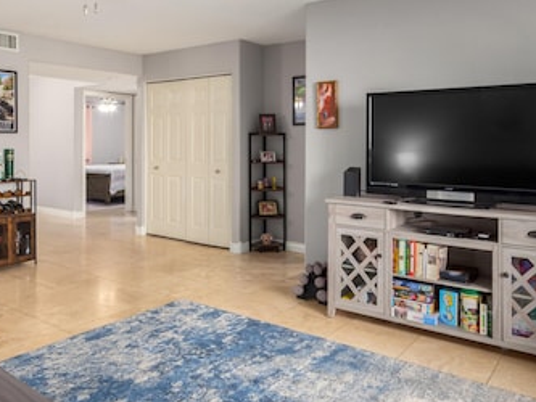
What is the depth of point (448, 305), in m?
3.182
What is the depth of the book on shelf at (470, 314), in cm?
310.0
